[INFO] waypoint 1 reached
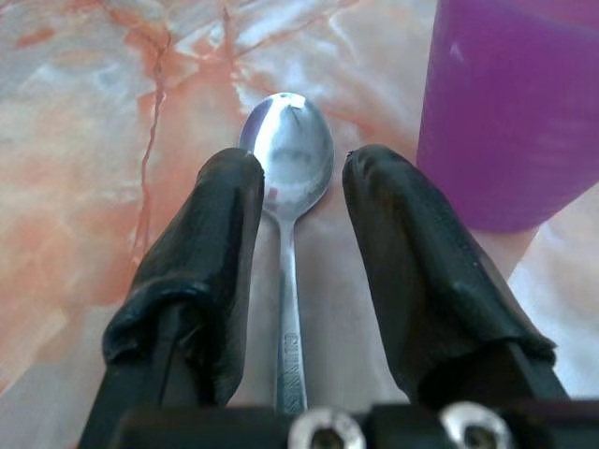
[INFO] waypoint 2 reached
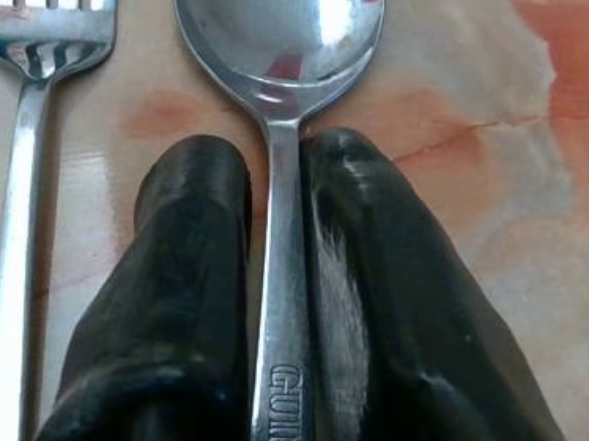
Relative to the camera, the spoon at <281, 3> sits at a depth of 11.9 centimeters.
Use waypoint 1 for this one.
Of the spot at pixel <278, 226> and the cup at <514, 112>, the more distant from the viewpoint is the spot at pixel <278, 226>.
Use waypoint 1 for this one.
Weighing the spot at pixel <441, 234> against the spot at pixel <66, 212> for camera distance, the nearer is the spot at pixel <441, 234>.
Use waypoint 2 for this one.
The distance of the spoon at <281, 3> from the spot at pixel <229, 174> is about 4.9 centimeters.
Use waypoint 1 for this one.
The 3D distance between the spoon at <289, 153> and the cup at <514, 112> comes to 8.0 centimeters.
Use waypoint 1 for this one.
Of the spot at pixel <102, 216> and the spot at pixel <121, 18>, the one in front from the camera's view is the spot at pixel <102, 216>.
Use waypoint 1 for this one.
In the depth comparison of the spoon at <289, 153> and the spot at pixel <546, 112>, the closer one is the spot at pixel <546, 112>.
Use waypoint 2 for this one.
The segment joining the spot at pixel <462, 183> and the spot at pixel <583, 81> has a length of 3.9 centimeters.
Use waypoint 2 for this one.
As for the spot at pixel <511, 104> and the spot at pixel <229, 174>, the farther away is the spot at pixel <511, 104>.
